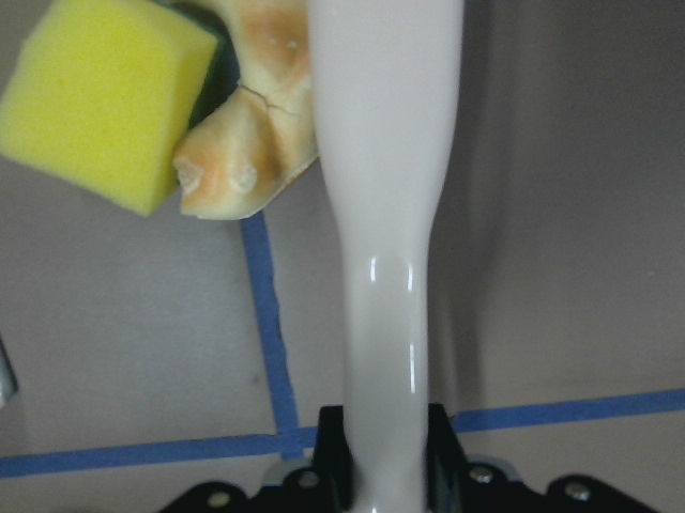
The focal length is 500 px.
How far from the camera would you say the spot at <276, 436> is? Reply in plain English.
8.3 inches.
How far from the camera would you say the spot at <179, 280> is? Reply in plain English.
7.7 inches.
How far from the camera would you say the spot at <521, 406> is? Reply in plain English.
8.1 inches.
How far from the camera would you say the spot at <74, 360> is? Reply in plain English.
8.0 inches.
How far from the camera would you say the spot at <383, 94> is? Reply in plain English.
4.8 inches.
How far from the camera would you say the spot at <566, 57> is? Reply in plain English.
6.8 inches.
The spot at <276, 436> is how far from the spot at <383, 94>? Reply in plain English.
It's about 5.9 inches.
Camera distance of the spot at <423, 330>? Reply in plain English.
5.2 inches, roughly.
